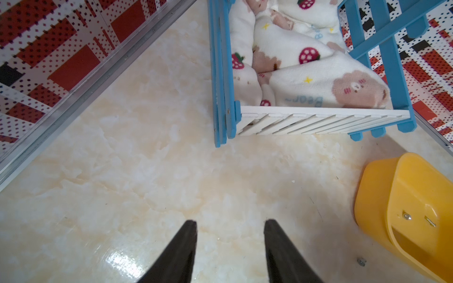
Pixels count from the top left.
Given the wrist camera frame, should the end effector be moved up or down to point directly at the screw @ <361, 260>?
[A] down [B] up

A

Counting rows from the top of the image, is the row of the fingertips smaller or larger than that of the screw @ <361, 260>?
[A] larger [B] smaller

B

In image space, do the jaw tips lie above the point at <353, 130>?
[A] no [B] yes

A

